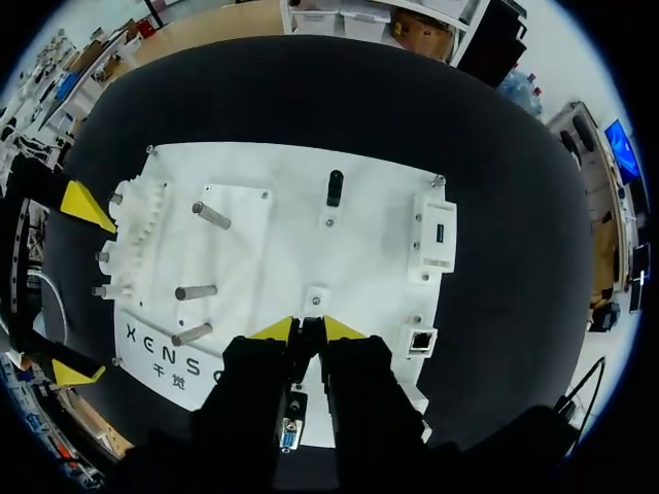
In the real scene, the white socket block at column 421, row 341 and the small white stud at column 314, row 301 are separated by 7.8 cm, point to point.
Between the point at column 253, row 262 and the short black upright peg at column 335, row 187, the one that comes first in depth is the short black upright peg at column 335, row 187.
The distance from the point at column 416, row 246 to the short black upright peg at column 335, row 187 is 6.7 cm.
The small white stud at column 314, row 301 sits 14.2 cm from the camera.
